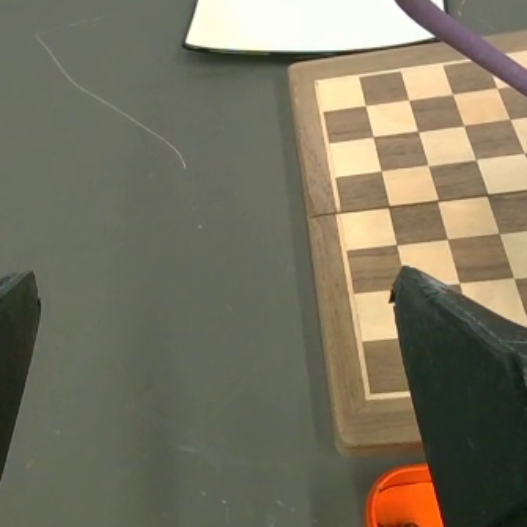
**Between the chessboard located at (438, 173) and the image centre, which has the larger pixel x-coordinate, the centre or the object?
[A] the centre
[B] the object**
B

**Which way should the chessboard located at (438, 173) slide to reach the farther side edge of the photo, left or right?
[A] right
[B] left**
B

